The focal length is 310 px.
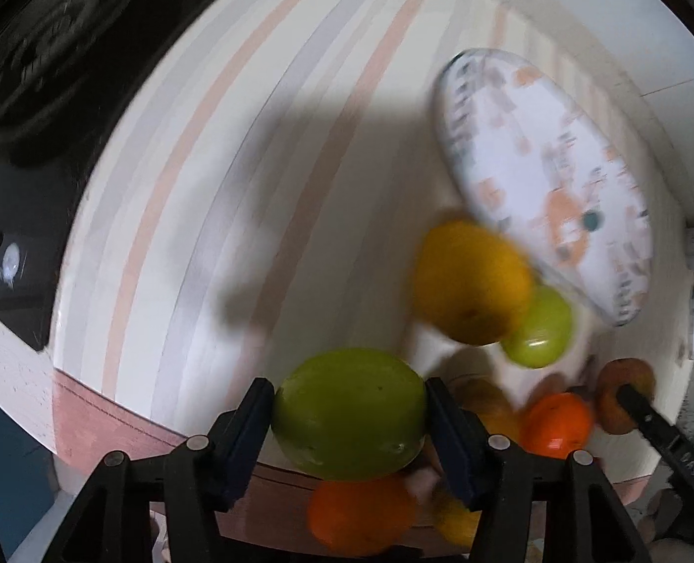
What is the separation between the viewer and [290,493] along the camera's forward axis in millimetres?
159

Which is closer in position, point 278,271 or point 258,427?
point 258,427

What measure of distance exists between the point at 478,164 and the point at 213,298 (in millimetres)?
173

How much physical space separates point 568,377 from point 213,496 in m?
0.268

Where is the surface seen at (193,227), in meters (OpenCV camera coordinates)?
(-0.082, -0.030, 0.147)

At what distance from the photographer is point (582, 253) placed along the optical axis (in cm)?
19.0

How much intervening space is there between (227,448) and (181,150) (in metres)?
0.155

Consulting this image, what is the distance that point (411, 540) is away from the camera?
0.582ft

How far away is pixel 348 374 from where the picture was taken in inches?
3.93

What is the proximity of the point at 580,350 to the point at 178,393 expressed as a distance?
0.305 meters

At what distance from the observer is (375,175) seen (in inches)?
6.49

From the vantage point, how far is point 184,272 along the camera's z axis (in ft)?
0.481

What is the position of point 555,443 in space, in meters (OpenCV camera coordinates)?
(0.153, 0.115, 0.160)

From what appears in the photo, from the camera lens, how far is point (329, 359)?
107mm

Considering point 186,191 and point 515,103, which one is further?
point 515,103

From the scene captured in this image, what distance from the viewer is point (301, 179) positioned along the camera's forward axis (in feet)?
0.517

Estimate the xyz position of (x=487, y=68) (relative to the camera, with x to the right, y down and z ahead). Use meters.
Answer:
(0.102, -0.159, 0.165)

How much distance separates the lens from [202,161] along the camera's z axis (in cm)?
14.7

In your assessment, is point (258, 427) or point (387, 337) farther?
point (387, 337)

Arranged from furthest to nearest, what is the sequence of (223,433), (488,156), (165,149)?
(488,156) → (165,149) → (223,433)

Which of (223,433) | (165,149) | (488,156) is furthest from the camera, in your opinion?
(488,156)

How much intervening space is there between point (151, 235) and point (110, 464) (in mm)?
124

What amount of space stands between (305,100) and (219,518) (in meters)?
0.280
